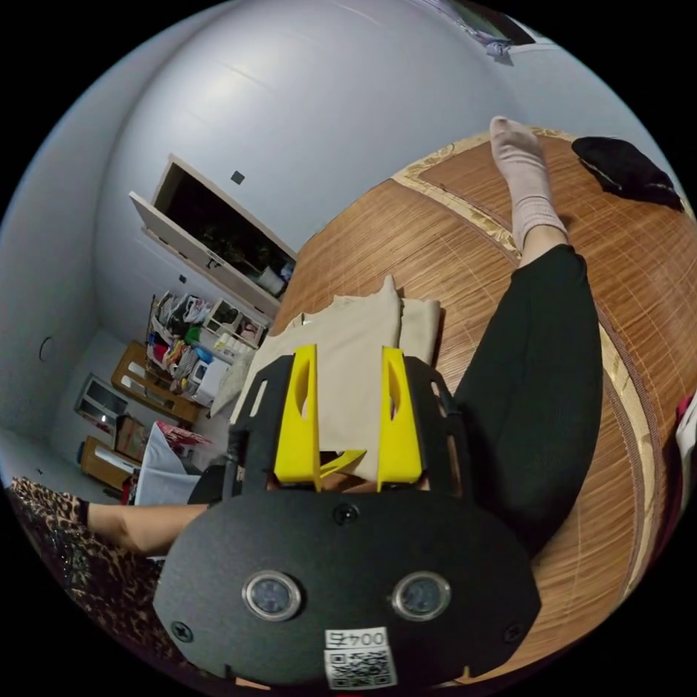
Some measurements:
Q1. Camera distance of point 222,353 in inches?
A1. 92.7 in.

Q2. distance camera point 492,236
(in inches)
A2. 12.0 in.

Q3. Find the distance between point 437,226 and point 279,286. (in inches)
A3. 128.4 in.

